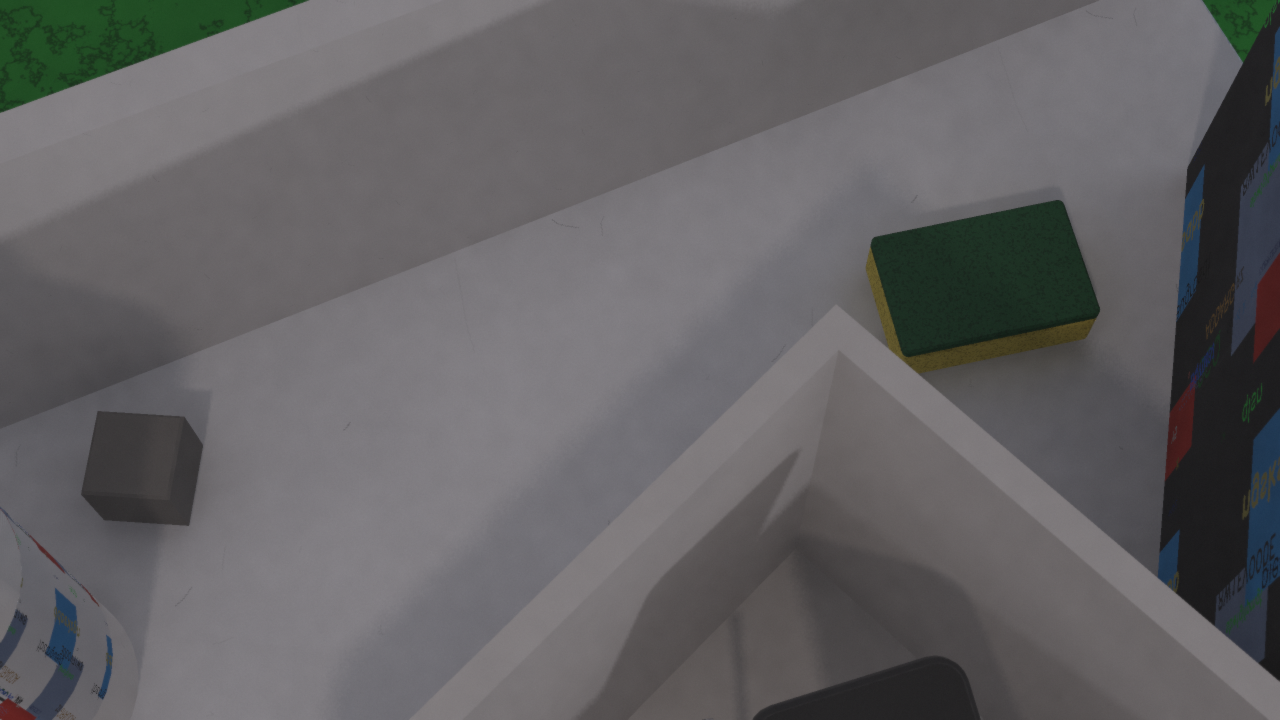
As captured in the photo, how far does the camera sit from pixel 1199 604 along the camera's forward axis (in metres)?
0.716

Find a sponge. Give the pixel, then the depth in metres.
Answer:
(982,287), 0.820 metres

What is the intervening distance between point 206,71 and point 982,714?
1.314 feet

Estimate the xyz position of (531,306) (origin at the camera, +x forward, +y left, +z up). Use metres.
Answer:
(0.852, 0.049, 0.024)

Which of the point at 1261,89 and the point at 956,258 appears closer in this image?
the point at 1261,89

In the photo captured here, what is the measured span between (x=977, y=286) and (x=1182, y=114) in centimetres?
15.3

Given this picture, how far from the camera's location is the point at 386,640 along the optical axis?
0.793 meters

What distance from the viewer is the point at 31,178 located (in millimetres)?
678

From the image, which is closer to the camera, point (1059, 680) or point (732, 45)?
point (1059, 680)

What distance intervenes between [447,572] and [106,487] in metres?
0.147

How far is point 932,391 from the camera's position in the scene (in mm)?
597

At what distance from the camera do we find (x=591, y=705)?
27.37 inches

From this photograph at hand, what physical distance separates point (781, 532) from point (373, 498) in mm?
186

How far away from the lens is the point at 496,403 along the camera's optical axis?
834 millimetres

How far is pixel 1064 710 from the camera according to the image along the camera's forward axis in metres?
0.689

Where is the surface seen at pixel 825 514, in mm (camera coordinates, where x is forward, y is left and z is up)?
(738, -73, -61)

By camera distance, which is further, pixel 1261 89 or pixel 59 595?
pixel 1261 89

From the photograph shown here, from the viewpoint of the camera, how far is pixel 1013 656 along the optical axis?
0.689 m
